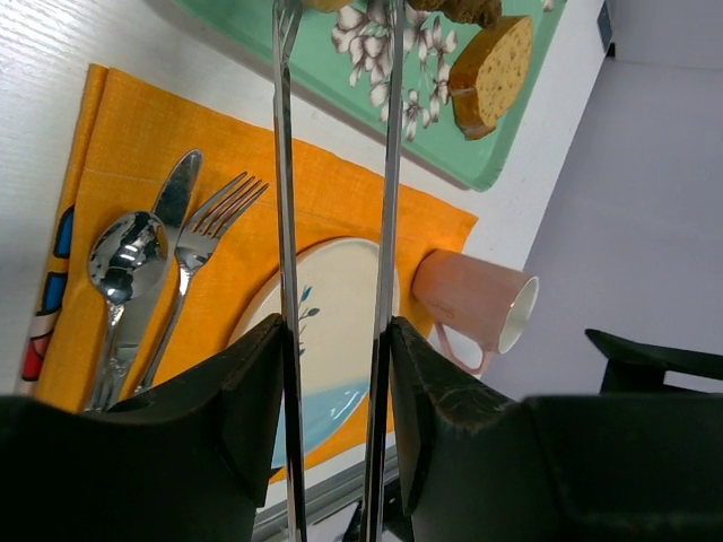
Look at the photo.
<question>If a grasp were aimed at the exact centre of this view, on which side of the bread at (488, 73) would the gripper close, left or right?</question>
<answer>left</answer>
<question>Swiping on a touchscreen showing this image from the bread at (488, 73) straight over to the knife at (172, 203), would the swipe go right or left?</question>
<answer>left</answer>
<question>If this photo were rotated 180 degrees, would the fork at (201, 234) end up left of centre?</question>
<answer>no</answer>
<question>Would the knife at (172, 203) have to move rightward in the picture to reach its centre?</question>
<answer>yes</answer>
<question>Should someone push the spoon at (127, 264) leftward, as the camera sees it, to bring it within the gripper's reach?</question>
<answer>no</answer>
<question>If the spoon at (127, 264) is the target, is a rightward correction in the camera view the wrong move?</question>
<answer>yes</answer>
